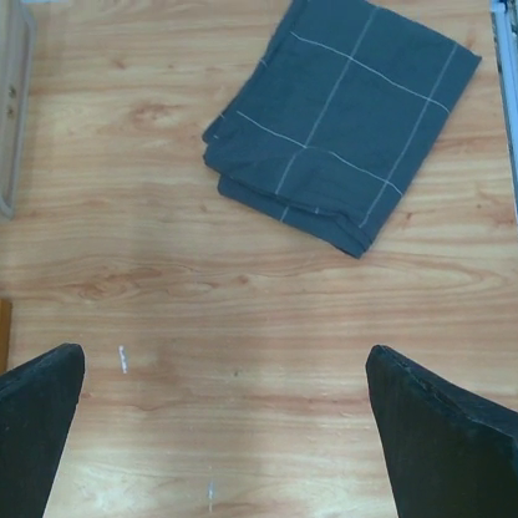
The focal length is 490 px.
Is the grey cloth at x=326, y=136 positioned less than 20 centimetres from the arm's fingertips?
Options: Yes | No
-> No
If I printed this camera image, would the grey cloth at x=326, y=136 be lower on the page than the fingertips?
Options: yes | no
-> no
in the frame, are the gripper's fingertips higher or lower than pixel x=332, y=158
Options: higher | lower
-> lower
